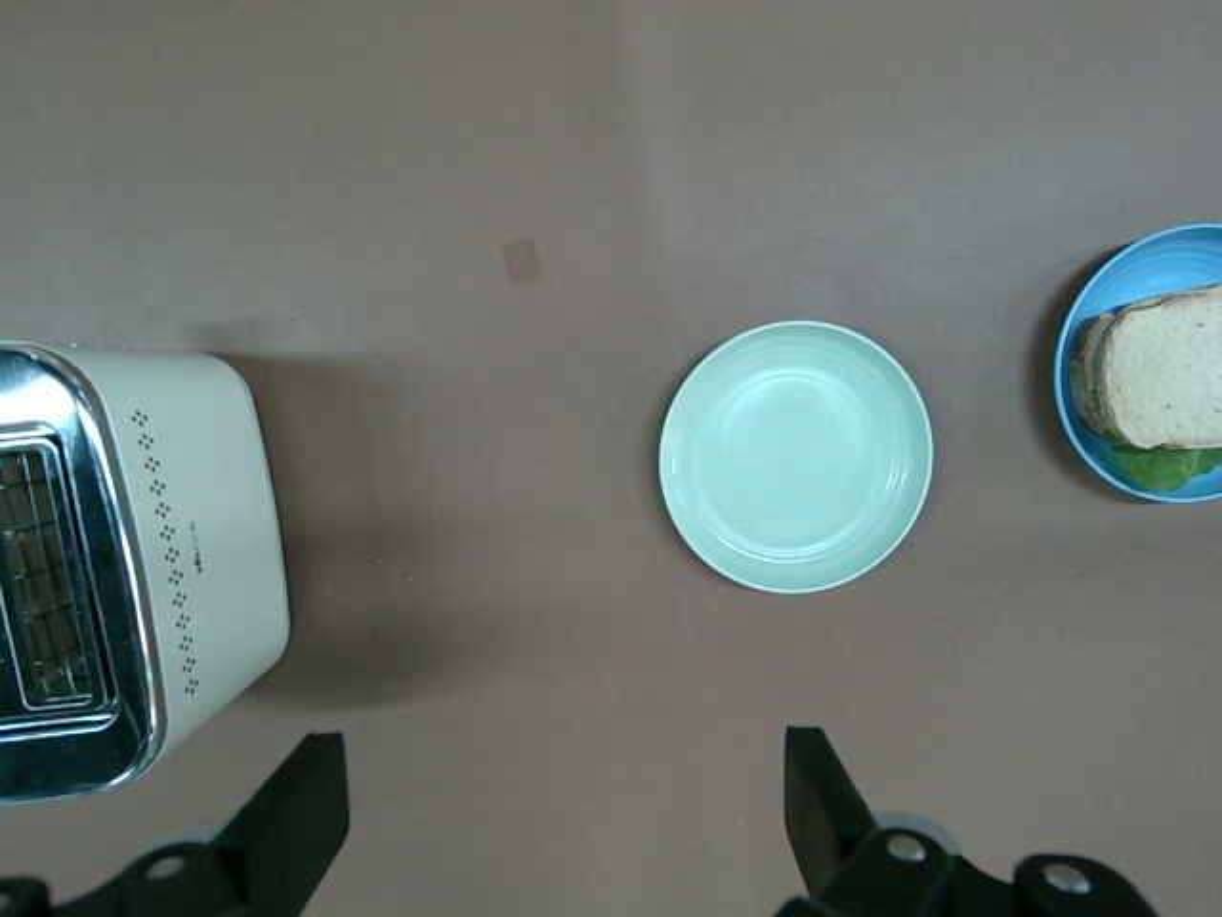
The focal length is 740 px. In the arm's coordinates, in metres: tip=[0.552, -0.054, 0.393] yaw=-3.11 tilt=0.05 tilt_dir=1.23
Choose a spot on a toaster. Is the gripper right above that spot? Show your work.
Toaster: at (142, 562)
Where the gripper would land: (613, 478)
Error right in the image ≈ -0.251 m
Error up in the image ≈ -0.014 m
Image right, in the arm's axes = (cos(yaw), sin(yaw)) = (cos(-3.11), sin(-3.11)) = (-1.000, -0.032)
Image up, in the arm's axes = (-sin(yaw), cos(yaw)) = (0.032, -1.000)
Move = error right × image right + error up × image up = -0.251 × (-1.000, -0.032) + (-0.014) × (0.032, -1.000) = (0.251, 0.022) m
New position = tip + move = (0.552, -0.054) + (0.251, 0.022) = (0.803, -0.032) m
Distance to move = √(0.251² + 0.022²) = 0.252 m
Lined up (within 0.02 m)? 0.252 ≥ 0.02, so no
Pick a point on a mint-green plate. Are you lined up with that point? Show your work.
Mint-green plate: at (795, 463)
Where the gripper would land: (613, 478)
Error right in the image ≈ 0.136 m
Error up in the image ≈ 0.009 m
Image right, in the arm's axes = (cos(yaw), sin(yaw)) = (cos(-3.11), sin(-3.11)) = (-1.000, -0.032)
Image up, in the arm's axes = (-sin(yaw), cos(yaw)) = (0.032, -1.000)
Move = error right × image right + error up × image up = 0.136 × (-1.000, -0.032) + 0.009 × (0.032, -1.000) = (-0.136, -0.013) m
New position = tip + move = (0.552, -0.054) + (-0.136, -0.013) = (0.416, -0.067) m
Distance to move = √((-0.136)² + (-0.013)²) = 0.137 m
Lined up (within 0.02 m)? 0.137 ≥ 0.02, so no
